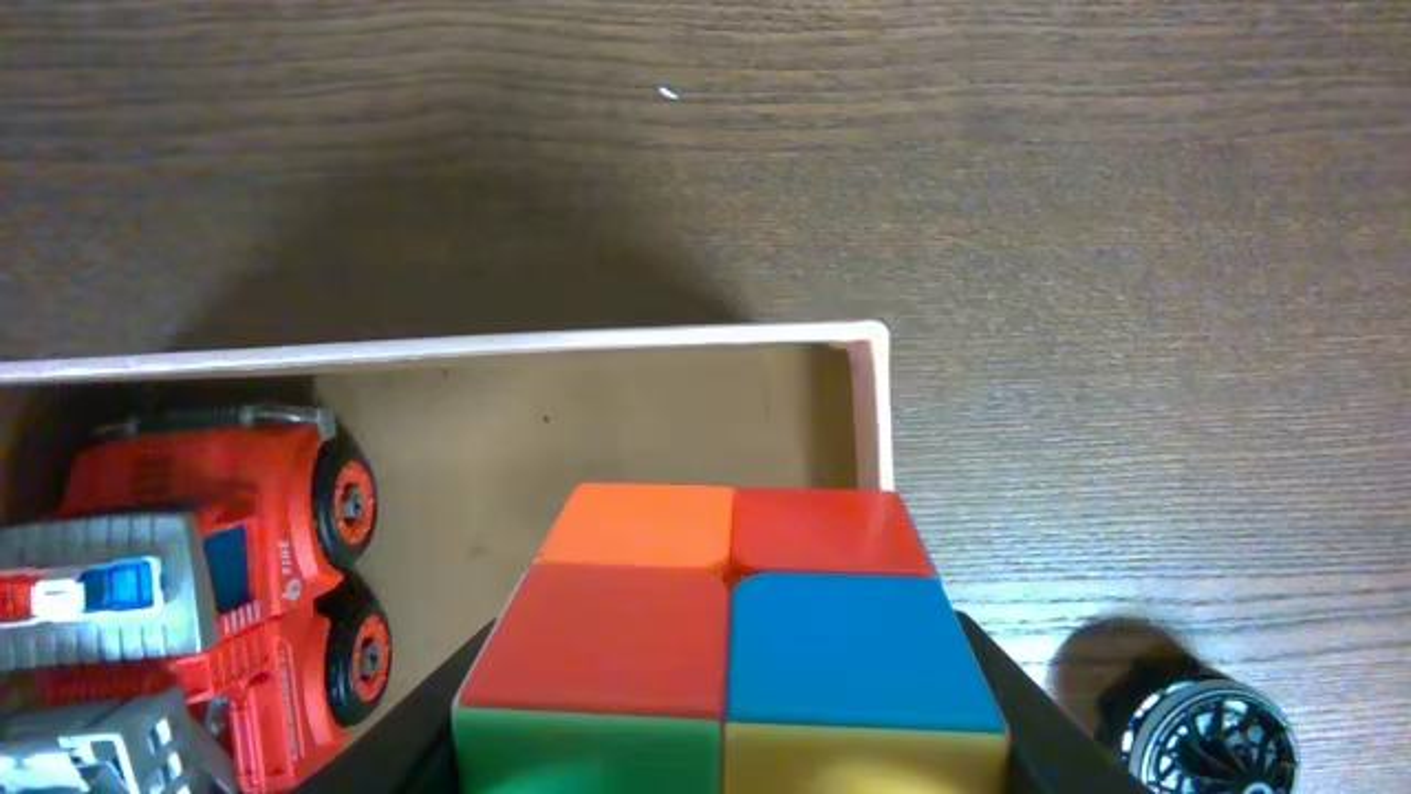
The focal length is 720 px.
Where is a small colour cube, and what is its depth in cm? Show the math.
Pixel: (805, 530)
Edges: (735, 530), (916, 534)
Size in pixels = sqrt((916 - 735)^2 + (534 - 530)^2) = 181 px
Physical size ≈ 2.4 cm
Depth = focal length * physical size / size in pixels = 720 * 2.4 / 181 = 9.5 cm
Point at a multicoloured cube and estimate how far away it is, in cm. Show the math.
Pixel: (728, 651)
Edges: (490, 639), (964, 639)
Size in pixels = 964 - 490 = 474 px
Physical size ≈ 5.0 cm
Depth = focal length * physical size / size in pixels = 720 * 5.0 / 474 = 7.6 cm
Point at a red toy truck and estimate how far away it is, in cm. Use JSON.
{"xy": [252, 475], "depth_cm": 16.8}
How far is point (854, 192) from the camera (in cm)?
21.5
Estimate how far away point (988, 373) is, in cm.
22.0
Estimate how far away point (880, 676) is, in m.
0.071
